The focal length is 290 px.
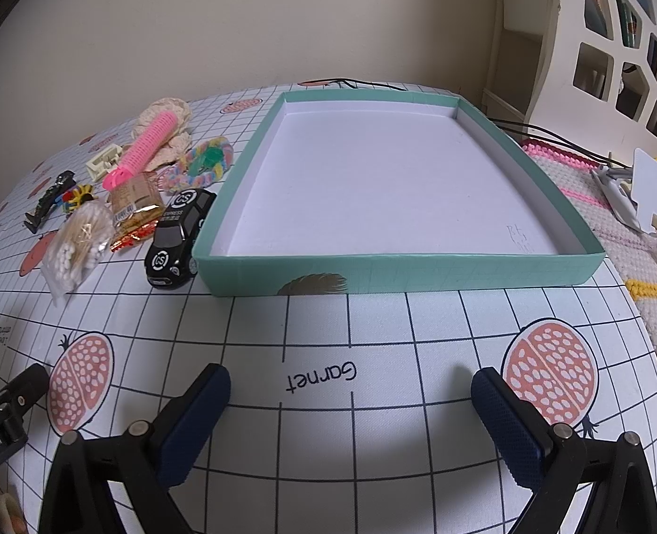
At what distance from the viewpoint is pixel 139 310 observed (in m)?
0.143

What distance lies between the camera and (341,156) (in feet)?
0.786

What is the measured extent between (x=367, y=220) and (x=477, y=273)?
7.8 cm

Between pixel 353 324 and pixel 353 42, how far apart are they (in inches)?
22.35

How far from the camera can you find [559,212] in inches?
6.30

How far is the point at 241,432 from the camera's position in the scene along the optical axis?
0.327 feet

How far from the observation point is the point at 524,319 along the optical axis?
12.7 centimetres

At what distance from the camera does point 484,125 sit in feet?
0.852

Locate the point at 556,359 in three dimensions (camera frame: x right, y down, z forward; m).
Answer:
(0.117, 0.046, 0.109)

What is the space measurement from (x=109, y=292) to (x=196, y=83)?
0.551 m

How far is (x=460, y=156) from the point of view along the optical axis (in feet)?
0.802

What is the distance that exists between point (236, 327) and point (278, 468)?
0.228 ft

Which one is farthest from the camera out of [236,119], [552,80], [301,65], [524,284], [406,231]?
[301,65]

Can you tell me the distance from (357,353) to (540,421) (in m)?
0.080

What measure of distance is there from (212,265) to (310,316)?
52 millimetres

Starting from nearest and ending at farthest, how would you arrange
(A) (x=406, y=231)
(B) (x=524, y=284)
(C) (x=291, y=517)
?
(C) (x=291, y=517), (B) (x=524, y=284), (A) (x=406, y=231)

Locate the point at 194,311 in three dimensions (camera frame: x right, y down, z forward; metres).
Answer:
(-0.071, 0.023, 0.141)

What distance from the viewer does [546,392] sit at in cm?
9.8

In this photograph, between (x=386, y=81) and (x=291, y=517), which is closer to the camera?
(x=291, y=517)

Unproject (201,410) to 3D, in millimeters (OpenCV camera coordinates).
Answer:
(-44, 47, 83)

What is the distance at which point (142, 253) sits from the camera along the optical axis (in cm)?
17.6

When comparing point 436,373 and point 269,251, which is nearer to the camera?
point 436,373

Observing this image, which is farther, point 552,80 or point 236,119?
point 236,119
